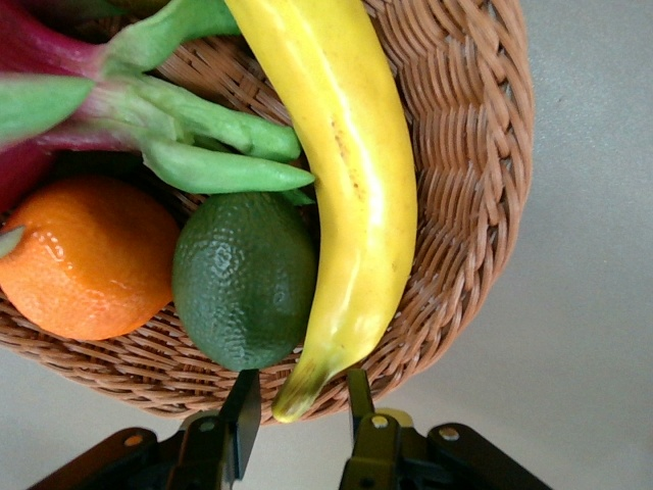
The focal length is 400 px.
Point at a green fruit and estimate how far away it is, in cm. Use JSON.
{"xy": [246, 257], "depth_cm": 14.7}
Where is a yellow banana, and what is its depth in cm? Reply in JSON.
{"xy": [318, 51], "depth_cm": 12.6}
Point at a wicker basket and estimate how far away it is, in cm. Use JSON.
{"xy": [456, 51], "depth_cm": 12.3}
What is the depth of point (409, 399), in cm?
26.6
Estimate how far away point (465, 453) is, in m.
0.099
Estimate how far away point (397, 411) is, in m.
0.131
